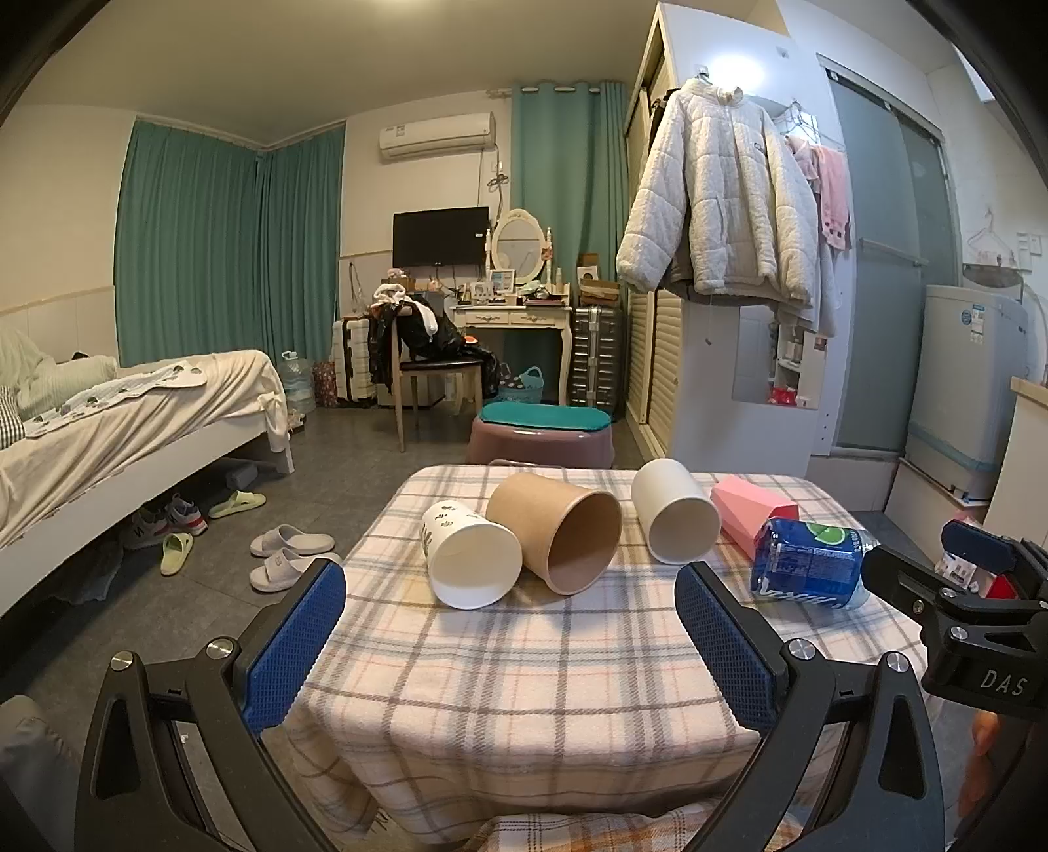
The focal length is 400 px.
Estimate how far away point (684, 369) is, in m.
1.228
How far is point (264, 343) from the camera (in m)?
3.226
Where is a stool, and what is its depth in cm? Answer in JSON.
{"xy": [558, 436], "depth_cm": 84.9}
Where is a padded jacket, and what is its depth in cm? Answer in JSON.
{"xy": [718, 152], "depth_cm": 82.9}
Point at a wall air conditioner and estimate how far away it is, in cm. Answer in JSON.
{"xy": [452, 134], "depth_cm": 223.7}
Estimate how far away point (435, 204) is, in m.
2.559
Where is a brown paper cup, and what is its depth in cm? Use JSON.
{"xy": [580, 533], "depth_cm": 34.3}
